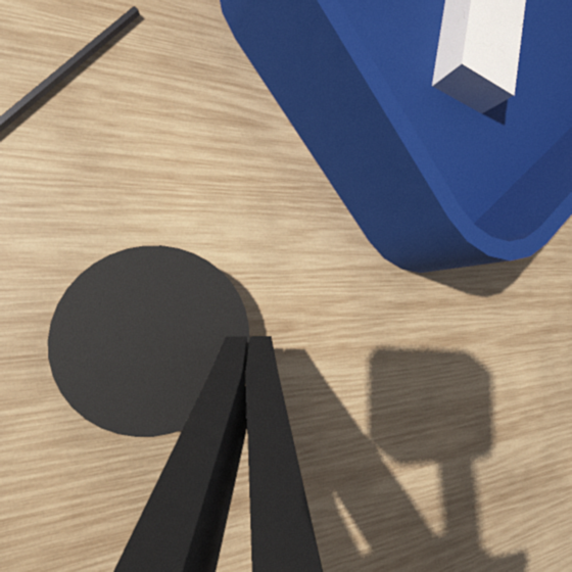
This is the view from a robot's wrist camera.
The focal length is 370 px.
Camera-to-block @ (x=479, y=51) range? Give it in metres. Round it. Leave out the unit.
0.16
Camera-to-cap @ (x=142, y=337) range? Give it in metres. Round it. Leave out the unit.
0.11
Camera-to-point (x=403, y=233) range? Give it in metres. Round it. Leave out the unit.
0.14
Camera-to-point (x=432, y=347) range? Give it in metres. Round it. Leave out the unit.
0.16
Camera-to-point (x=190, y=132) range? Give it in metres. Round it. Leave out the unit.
0.13
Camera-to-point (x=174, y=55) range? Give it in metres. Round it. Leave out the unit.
0.13
